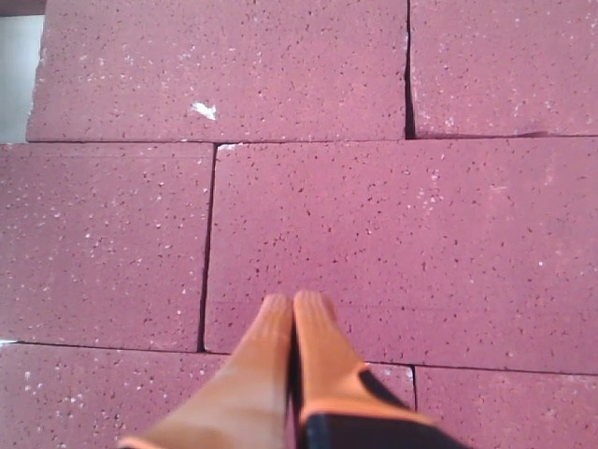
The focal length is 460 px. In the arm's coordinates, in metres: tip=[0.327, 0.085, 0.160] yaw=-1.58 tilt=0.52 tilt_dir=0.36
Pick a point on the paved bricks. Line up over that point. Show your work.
Paved bricks: at (392, 225)
Spot straight below the gripper: (339, 296)
Gap right in the picture ≈ 0.029 m
Gap up in the picture ≈ 0.037 m
Picture right, in the arm's axes = (cos(yaw), sin(yaw)) = (cos(-1.58), sin(-1.58)) = (-0.009, -1.000)
Picture up, in the arm's axes = (-sin(yaw), cos(yaw)) = (1.000, -0.009)
Move = gap right × picture right + gap up × picture up = 0.029 × (-0.009, -1.000) + 0.037 × (1.000, -0.009) = (0.037, -0.029) m
Target = tip + move = (0.327, 0.085) + (0.037, -0.029) = (0.364, 0.056) m
Distance to move = √(0.037² + (-0.029)²) = 0.047 m
Lined up to begin with (within 0.02 m)? 0.047 ≥ 0.02, so no
